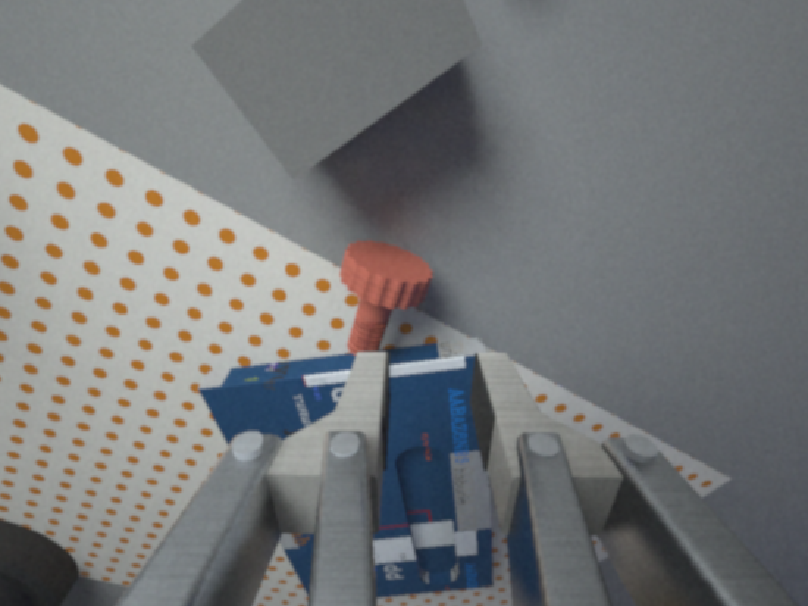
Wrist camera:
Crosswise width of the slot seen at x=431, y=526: 2.3 cm
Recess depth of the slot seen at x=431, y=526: 0.6 cm
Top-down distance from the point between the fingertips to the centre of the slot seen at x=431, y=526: 13.9 cm
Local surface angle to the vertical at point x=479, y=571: 90 deg
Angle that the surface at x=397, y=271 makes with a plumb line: 0 deg
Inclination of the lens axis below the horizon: 61 deg
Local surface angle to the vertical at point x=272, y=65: 90 deg
